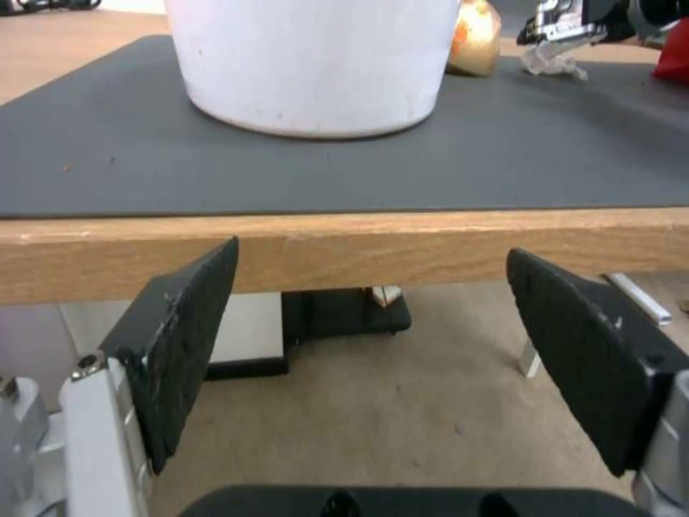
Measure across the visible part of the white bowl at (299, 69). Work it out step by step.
Physical size ~ 17.3 cm
Opposite edges: (180, 69), (444, 69)
Size in the image = 444 - 180 = 264 px
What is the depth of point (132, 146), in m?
0.20
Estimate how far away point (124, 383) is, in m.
0.07
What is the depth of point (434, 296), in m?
1.42
